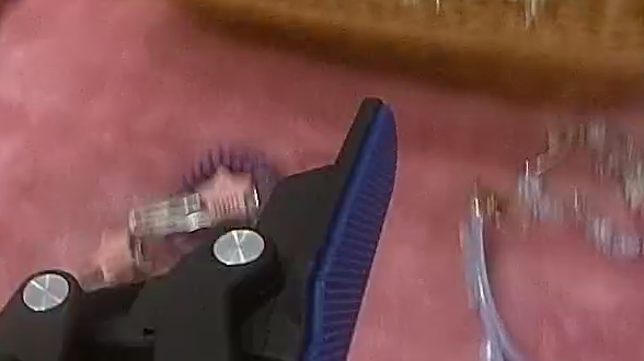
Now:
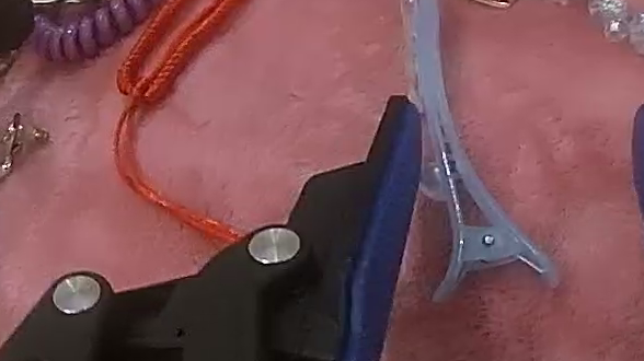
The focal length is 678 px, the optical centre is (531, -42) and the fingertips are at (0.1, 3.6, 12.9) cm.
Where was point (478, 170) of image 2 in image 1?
[514, 343]
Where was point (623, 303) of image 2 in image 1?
out of view
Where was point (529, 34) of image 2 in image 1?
[545, 248]
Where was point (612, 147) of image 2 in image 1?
[604, 327]
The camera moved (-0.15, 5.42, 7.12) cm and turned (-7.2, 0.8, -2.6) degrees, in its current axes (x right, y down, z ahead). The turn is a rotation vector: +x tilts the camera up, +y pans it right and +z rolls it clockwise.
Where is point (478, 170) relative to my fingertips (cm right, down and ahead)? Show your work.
In image 1: (514, 343)
Lens distortion: too large to triangulate
Depth by eye ~ 13.1 cm
Right of the camera ~ -1.1 cm
Down from the camera ~ 4.3 cm
From the fingertips = (right, down, depth) - fingertips = (-1.1, 4.3, 13.1) - (0.1, 3.6, 12.9) = (-1.2, 0.7, 0.2) cm
Is that point where the fingertips would close? yes
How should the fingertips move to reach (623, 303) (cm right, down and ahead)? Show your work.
In image 1: out of view, so can't triangulate
Depth by eye ~ 11.1 cm
Right of the camera ~ 1.7 cm
Down from the camera ~ 6.3 cm
From the fingertips = (right, down, depth) - fingertips = (1.7, 6.3, 11.1) - (0.1, 3.6, 12.9) = (1.6, 2.7, -1.8) cm
Is that point where the fingertips would close? no
